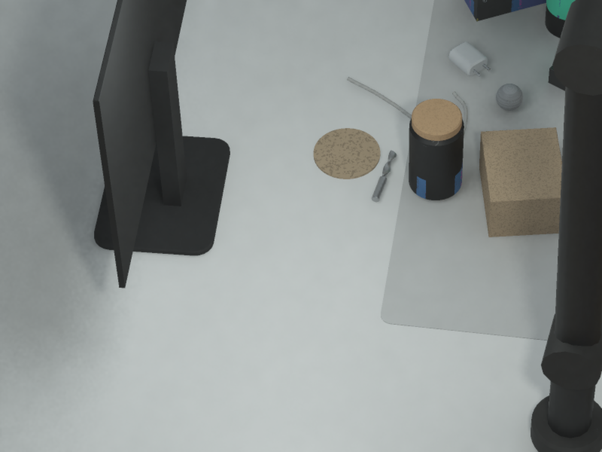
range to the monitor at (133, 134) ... 2.92 m
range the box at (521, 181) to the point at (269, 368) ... 0.44 m
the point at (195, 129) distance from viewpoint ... 3.30 m
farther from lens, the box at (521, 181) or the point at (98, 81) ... The box at (521, 181)
